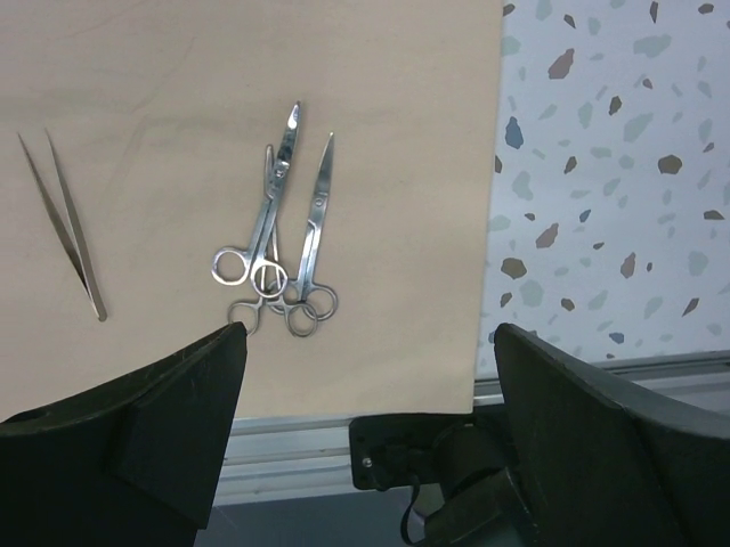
From the camera, how far is the thin silver instrument at [74, 242]?
Options: 16 cm | 31 cm
Answer:
31 cm
From the jaws, how far left or right is the thin silver instrument at [74, 242]?
Options: 21 cm left | 21 cm right
Answer:
21 cm left
